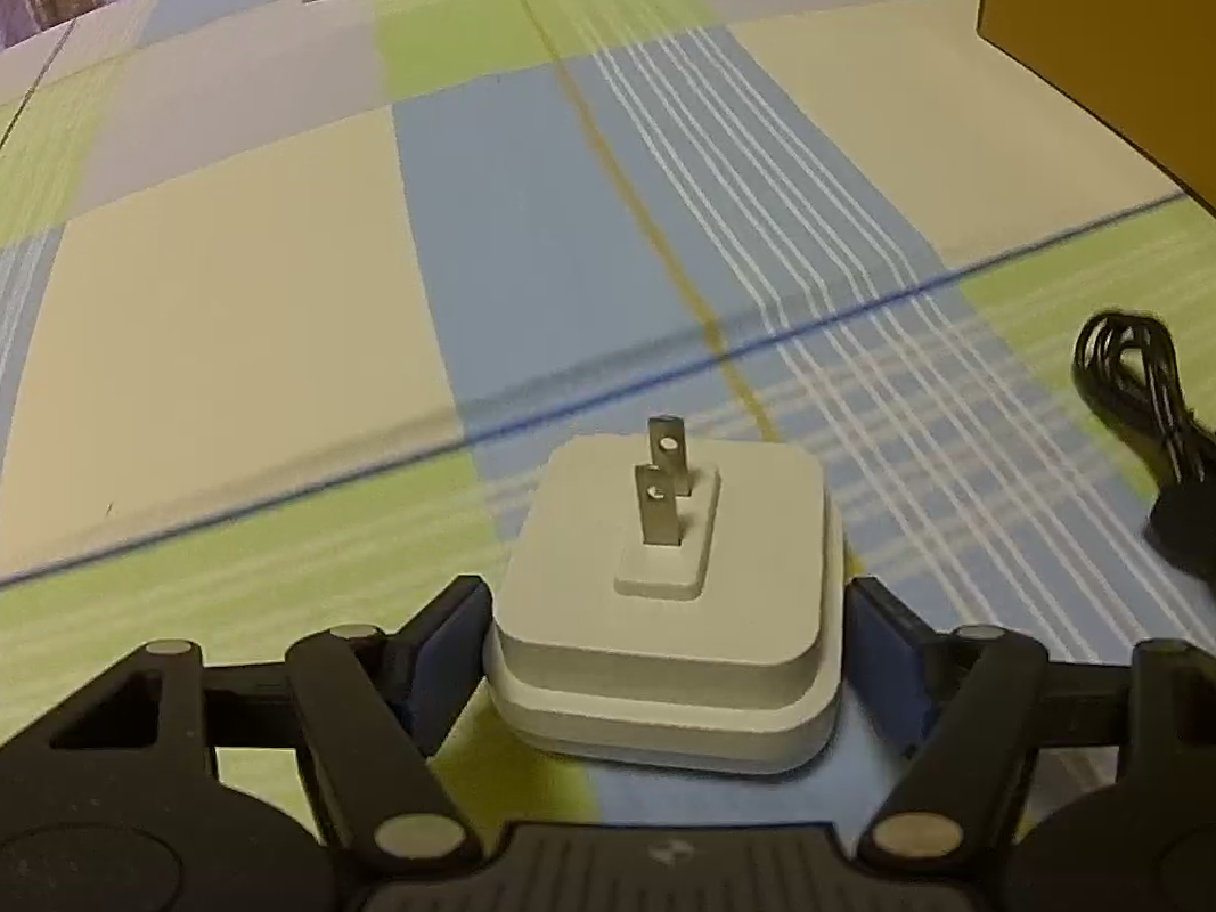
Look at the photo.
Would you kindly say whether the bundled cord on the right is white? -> No, it is black.
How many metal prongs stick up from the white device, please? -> There are two metal prongs.
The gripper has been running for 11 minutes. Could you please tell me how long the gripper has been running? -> It has been running for 11 minutes.
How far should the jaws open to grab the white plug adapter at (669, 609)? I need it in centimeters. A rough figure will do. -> 6 centimeters.
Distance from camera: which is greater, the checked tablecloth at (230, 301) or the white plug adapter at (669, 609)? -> The checked tablecloth.
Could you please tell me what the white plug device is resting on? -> On a checked cloth
